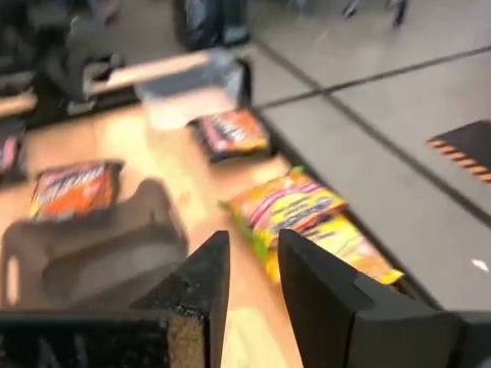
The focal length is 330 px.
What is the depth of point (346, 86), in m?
2.423
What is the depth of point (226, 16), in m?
2.913
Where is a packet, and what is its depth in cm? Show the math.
Pixel: (77, 190)
Edge pixels: (32, 200), (118, 181)
Size in pixels = √((118 - 32)² + (200 - 181)²) = 88 px
Physical size ≈ 12.8 cm
Depth = focal length · physical size / size in pixels = 330 · 12.8 / 88 = 48.0 cm
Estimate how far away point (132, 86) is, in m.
0.766
